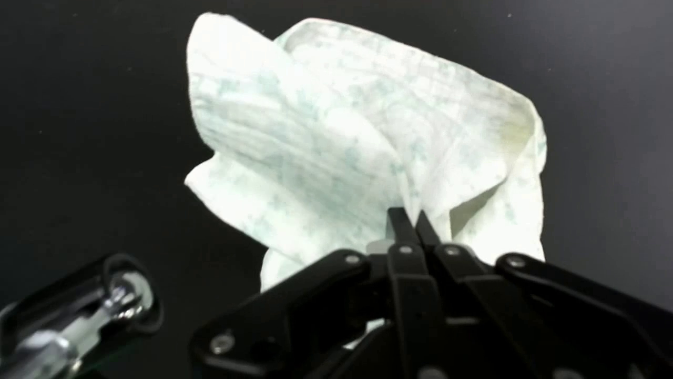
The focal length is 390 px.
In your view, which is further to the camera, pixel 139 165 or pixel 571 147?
pixel 139 165

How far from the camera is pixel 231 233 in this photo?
0.883 feet

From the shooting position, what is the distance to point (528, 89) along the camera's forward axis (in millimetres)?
209

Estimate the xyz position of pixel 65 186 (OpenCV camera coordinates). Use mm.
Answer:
(-196, -4, 277)

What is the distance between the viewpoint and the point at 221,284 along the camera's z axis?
28.5 centimetres

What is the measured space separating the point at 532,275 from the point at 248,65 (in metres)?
0.142

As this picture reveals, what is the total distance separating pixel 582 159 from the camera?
0.711ft

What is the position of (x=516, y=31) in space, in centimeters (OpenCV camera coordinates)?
(9.2, -8.3, 20.0)

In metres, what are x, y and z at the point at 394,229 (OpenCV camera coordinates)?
(0.021, 0.014, 0.148)

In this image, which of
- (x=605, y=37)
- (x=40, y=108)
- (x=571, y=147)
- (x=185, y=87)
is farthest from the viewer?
(x=40, y=108)

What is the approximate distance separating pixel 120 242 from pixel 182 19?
167 mm

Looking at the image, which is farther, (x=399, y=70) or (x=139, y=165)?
(x=139, y=165)

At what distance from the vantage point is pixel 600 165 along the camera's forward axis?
0.710 ft

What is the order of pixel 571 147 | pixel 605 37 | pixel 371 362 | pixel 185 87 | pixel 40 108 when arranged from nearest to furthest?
1. pixel 371 362
2. pixel 605 37
3. pixel 571 147
4. pixel 185 87
5. pixel 40 108

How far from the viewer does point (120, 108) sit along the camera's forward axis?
0.821ft

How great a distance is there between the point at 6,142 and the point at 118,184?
86 mm

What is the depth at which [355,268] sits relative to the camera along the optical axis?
11.6cm

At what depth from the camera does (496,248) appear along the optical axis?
0.604ft

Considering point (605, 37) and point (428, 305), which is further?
point (605, 37)

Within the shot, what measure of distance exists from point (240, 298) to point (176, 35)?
183 millimetres

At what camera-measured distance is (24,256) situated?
306mm

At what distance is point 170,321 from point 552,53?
31.7 cm

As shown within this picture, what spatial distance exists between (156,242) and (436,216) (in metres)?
0.209
